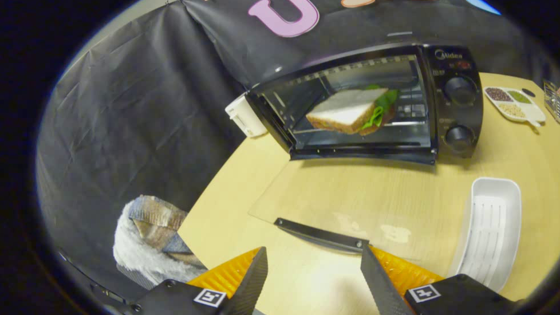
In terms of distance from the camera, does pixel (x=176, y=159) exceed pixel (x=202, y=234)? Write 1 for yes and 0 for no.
1

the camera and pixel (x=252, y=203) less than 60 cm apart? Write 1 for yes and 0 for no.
1

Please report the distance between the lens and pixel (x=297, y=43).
approx. 63.8 cm

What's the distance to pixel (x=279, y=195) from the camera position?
approx. 37.2 cm

